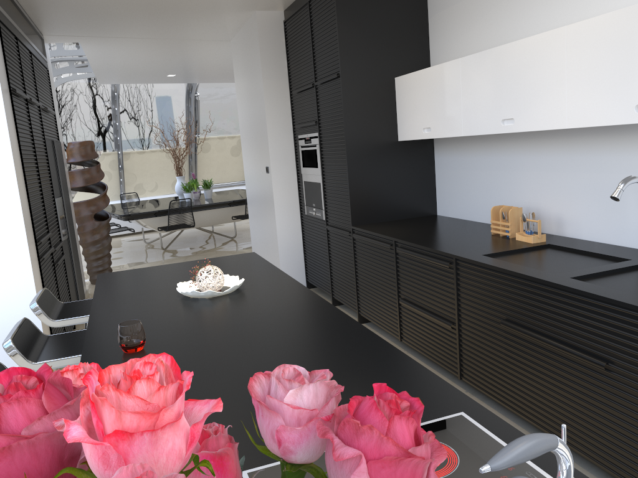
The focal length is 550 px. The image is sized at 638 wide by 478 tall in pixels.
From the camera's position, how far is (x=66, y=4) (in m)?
4.74

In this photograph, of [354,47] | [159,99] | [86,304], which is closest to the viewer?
[86,304]

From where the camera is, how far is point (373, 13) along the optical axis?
4407 mm

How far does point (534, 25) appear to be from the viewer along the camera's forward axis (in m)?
3.46

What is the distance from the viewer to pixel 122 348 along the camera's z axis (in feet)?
6.51

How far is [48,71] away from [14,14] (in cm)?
106

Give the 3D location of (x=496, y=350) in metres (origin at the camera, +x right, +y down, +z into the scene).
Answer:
(0.94, 0.59, 2.93)

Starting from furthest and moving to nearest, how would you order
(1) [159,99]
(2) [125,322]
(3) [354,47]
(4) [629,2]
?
(1) [159,99] > (3) [354,47] > (4) [629,2] > (2) [125,322]

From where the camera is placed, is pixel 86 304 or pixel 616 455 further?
pixel 86 304

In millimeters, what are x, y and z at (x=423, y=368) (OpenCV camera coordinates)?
(313, 388, 1659)

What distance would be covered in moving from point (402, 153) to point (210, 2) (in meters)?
2.25

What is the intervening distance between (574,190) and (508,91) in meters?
0.72

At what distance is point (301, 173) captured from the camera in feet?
18.8

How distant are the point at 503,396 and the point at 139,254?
7.40m

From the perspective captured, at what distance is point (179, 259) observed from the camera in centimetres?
842

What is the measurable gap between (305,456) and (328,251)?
4.91 metres

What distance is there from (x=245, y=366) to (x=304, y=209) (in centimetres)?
407

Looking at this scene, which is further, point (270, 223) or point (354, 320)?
point (270, 223)

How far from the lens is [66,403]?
0.27m

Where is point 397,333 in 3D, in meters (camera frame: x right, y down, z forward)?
(0.57, 0.69, 4.05)

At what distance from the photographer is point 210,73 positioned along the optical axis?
9.52m

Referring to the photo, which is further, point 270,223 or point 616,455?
point 270,223

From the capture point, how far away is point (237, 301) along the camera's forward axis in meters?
2.56
